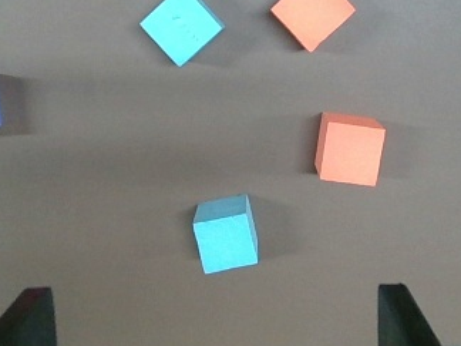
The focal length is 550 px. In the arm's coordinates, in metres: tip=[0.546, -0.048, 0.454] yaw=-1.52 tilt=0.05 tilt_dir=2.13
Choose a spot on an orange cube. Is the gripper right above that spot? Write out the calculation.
Orange cube: at (350, 144)
Spot straight below the gripper: (258, 88)
Gap right in the picture ≈ 0.096 m
Gap up in the picture ≈ -0.051 m
Picture right, in the arm's axes = (cos(yaw), sin(yaw)) = (cos(-1.52), sin(-1.52)) = (0.051, -0.999)
Picture up, in the arm's axes = (-sin(yaw), cos(yaw)) = (0.999, 0.051)
Move = gap right * picture right + gap up * picture up = 0.096 * (0.051, -0.999) + (-0.051) * (0.999, 0.051) = (-0.046, -0.099) m
Target = tip + move = (0.546, -0.048) + (-0.046, -0.099) = (0.500, -0.147) m
Distance to move = sqrt((-0.046)^2 + (-0.099)^2) = 0.109 m
Lined up (within 0.02 m)? 0.109 >= 0.02, so no
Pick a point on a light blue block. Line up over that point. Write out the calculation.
Light blue block: at (182, 23)
Spot straight below the gripper: (258, 88)
Gap right in the picture ≈ -0.072 m
Gap up in the picture ≈ 0.075 m
Picture right, in the arm's axes = (cos(yaw), sin(yaw)) = (cos(-1.52), sin(-1.52)) = (0.051, -0.999)
Picture up, in the arm's axes = (-sin(yaw), cos(yaw)) = (0.999, 0.051)
Move = gap right * picture right + gap up * picture up = -0.072 * (0.051, -0.999) + 0.075 * (0.999, 0.051) = (0.071, 0.076) m
Target = tip + move = (0.546, -0.048) + (0.071, 0.076) = (0.617, 0.028) m
Distance to move = sqrt(0.071^2 + 0.076^2) = 0.104 m
Lined up before the move (within 0.02 m)? 0.104 >= 0.02, so no
